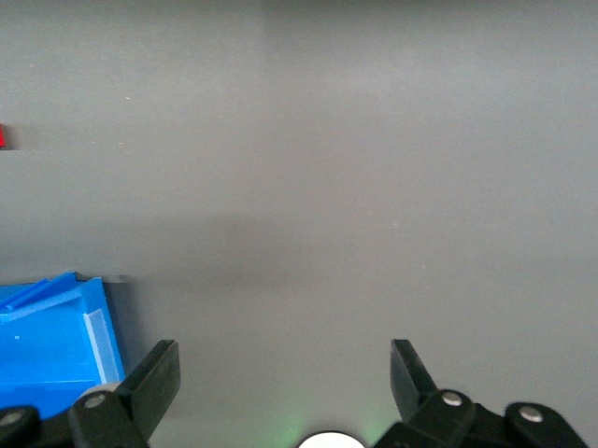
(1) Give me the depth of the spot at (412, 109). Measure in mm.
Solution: roughly 538 millimetres
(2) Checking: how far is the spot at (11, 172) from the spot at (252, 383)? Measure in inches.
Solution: roughly 21.6 inches
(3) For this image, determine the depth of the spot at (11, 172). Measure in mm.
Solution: roughly 583 millimetres
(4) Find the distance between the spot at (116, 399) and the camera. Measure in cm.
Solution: roughly 10.7 centimetres
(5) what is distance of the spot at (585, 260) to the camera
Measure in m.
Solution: roughly 0.596 metres
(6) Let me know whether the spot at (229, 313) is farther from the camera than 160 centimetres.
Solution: no
